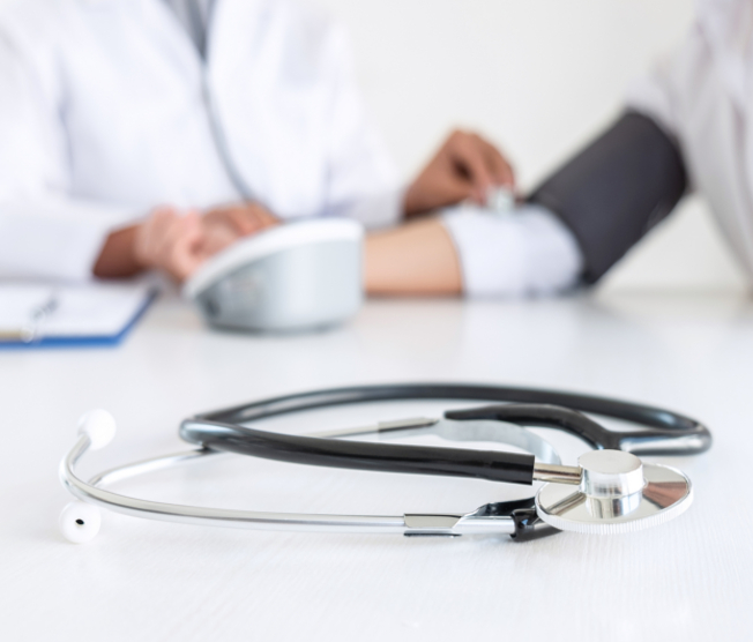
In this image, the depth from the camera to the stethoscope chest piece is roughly thirty-seven centimetres.
